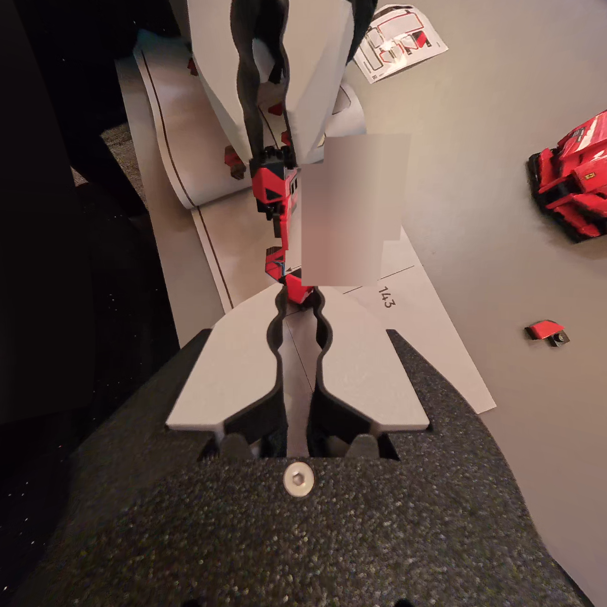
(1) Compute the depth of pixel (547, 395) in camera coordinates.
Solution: Approx. 5.6 inches
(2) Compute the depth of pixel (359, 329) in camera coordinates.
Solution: Approx. 3.8 inches
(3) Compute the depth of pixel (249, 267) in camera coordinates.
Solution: Approx. 6.5 inches
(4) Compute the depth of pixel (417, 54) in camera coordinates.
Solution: Approx. 7.5 inches
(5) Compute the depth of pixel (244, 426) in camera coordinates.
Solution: Approx. 2.6 inches
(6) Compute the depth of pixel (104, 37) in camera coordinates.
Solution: Approx. 7.5 inches
